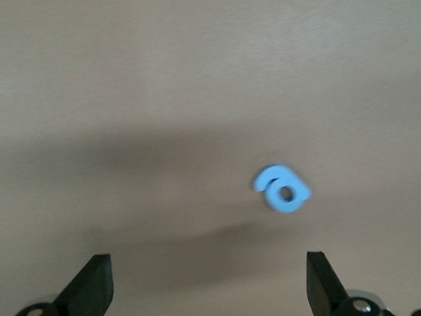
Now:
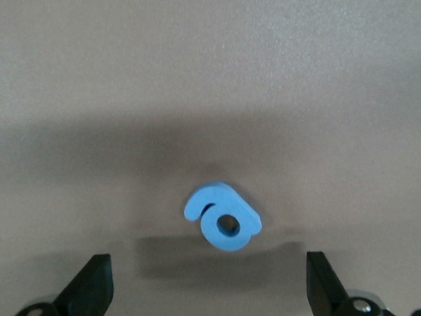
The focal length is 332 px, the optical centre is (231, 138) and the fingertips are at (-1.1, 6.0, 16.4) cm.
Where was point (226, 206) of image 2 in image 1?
[284, 181]
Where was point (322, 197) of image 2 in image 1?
[351, 172]
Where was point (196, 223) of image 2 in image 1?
[263, 193]
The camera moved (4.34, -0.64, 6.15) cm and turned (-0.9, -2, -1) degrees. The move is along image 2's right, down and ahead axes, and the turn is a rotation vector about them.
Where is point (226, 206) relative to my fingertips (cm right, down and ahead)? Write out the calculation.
Match in image 1: (284, 181)
Lens distortion: small
Without the rotation = (284, 181) rotated by (0.9, 2, 1) degrees = (295, 177)
Parallax in x = 295 - 226 = 69 px
Pixels from centre = 295 - 231 = 64 px
Depth = (focal length * move right - pixels from centre * move ahead) / parallax = (332 * 4.34 - 64 * 6.15) / 69 = (1440.88 - 393.6) / 69 = 1047.28 / 69 = 15.2 cm
Right of the camera = (x - centre x) * depth / focal length = (226 - 231) * 15.2 / 332 = -0.2 cm
Down from the camera = (y - centre y) * depth / focal length = (206 - 138) * 15.2 / 332 = 3.1 cm
Offset = (right, down, depth) - fingertips = (-0.2, 3.1, 15.2) - (-1.1, 6.0, 16.4) = (0.9, -2.9, -1.2) cm
If I closed now, would that point be between the fingertips? no
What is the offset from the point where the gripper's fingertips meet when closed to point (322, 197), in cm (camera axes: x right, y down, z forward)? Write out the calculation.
Match in image 1: (351, 172)
Lens distortion: small
Without the rotation = (351, 172) rotated by (0.9, 2, 1) degrees = (364, 169)
Parallax in x = 364 - 322 = 42 px
Pixels from centre = 364 - 231 = 133 px
Depth = (focal length * move right - pixels from centre * move ahead) / parallax = (332 * 4.34 - 133 * 6.15) / 42 = (1440.88 - 817.95) / 42 = 622.93 / 42 = 14.8 cm
Right of the camera = (x - centre x) * depth / focal length = (322 - 231) * 14.8 / 332 = 4.1 cm
Down from the camera = (y - centre y) * depth / focal length = (197 - 138) * 14.8 / 332 = 2.6 cm
Offset = (right, down, depth) - fingertips = (4.1, 2.6, 14.8) - (-1.1, 6.0, 16.4) = (5.2, -3.4, -1.6) cm
If I closed now, would that point be between the fingertips? no
